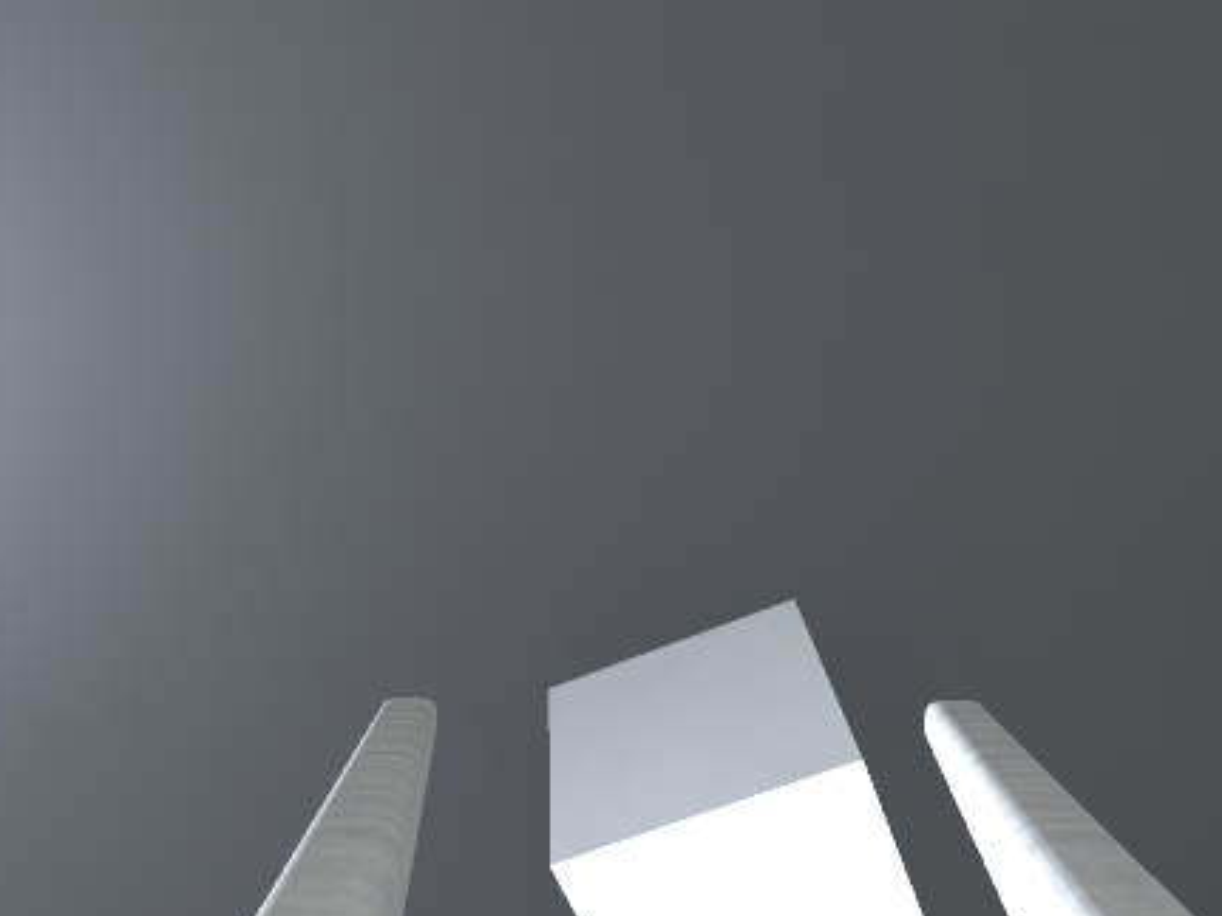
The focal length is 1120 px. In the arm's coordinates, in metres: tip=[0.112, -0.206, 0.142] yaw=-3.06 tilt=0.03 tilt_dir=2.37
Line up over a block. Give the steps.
Block: at (732, 835)
Where the gripper would land: (636, 488)
Offset right in the image ≈ 0.009 m
Offset up in the image ≈ -0.028 m
Image right, in the arm's axes = (cos(yaw), sin(yaw)) = (cos(-3.06), sin(-3.06)) = (-0.997, -0.082)
Image up, in the arm's axes = (-sin(yaw), cos(yaw)) = (0.082, -0.997)
Move = offset right * image right + offset up * image up = 0.009 * (-0.997, -0.082) + (-0.028) * (0.082, -0.997) = (-0.011, 0.027) m
Target = tip + move = (0.112, -0.206) + (-0.011, 0.027) = (0.101, -0.179) m
Distance to move = sqrt((-0.011)^2 + 0.027^2) = 0.029 m
Already lined up (within 0.02 m)? 0.029 >= 0.02, so no
